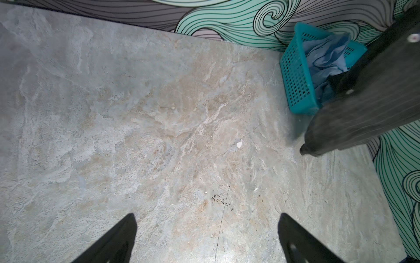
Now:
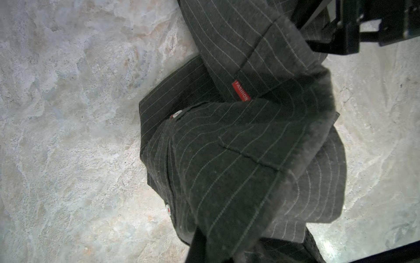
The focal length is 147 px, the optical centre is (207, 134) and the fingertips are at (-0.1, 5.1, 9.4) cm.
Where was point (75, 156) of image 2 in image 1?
[84, 226]
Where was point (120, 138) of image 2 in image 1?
[134, 212]
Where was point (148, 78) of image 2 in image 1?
[169, 166]
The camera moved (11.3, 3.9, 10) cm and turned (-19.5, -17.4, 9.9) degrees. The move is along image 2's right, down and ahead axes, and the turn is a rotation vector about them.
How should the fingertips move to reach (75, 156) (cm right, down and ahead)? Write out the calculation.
Same point in image 1: (84, 226)
Lens distortion: small
Corrected for the turn = (84, 226) rotated by (19.5, 17.4, -9.9) degrees = (165, 169)
Shift in x = 165 - 75 = 90 px
Pixels from centre = 165 - 207 = -42 px
Depth = (focal length * move right - pixels from centre * move ahead) / shift = (147 * 11.3 - (-42) * 10) / 90 = (1661.1 - (-420)) / 90 = 2081.1 / 90 = 23.1 cm
Right of the camera: about -20.7 cm
Down from the camera: about 3.2 cm
Offset = (right, down, depth) - fingertips = (-20.7, 3.2, 23.1) - (-0.1, 5.1, 9.4) = (-20.6, -1.9, 13.7) cm
Between the fingers? no
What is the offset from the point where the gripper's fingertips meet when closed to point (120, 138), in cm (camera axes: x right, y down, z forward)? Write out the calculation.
Same point in image 1: (134, 212)
Lens distortion: small
Corrected for the turn = (134, 212) rotated by (19.5, 17.4, -9.9) degrees = (196, 158)
Shift in x = 196 - 120 = 76 px
Pixels from centre = 196 - 207 = -11 px
Depth = (focal length * move right - pixels from centre * move ahead) / shift = (147 * 11.3 - (-11) * 10) / 76 = (1661.1 - (-110)) / 76 = 1771.1 / 76 = 23.3 cm
Right of the camera = (x - centre x) * depth / focal length = (120 - 207) * 23.3 / 147 = -13.8 cm
Down from the camera = (y - centre y) * depth / focal length = (138 - 134) * 23.3 / 147 = 0.6 cm
Offset = (right, down, depth) - fingertips = (-13.8, 0.6, 23.3) - (-0.1, 5.1, 9.4) = (-13.7, -4.5, 13.9) cm
Between the fingers? no
